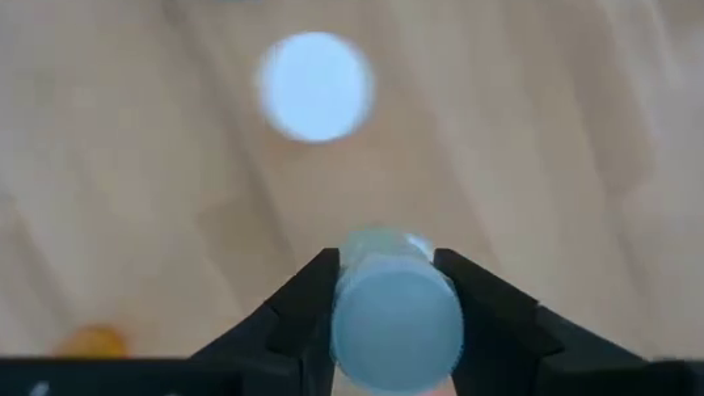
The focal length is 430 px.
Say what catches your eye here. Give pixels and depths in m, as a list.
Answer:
- pale capped bottle (396, 321): 0.081 m

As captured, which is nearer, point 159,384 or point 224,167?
point 159,384

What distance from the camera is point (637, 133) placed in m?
0.326

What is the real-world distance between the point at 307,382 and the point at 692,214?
0.393 meters

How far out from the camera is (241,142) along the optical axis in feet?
0.909

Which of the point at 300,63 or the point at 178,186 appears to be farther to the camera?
the point at 178,186

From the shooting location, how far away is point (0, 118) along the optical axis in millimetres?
252

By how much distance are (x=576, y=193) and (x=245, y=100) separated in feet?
0.692

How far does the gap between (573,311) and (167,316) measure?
265 millimetres

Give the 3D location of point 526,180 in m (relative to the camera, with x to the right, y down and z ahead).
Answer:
(0.108, -0.011, 0.264)

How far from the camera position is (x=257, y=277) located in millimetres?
284

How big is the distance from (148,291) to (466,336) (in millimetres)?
246

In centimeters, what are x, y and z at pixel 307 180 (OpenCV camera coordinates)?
(-2.5, -1.0, 24.1)

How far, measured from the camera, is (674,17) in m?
0.326

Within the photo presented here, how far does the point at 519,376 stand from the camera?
0.211 feet

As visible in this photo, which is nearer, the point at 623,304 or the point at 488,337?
the point at 488,337

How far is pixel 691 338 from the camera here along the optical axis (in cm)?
34.6

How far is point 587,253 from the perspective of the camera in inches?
10.83
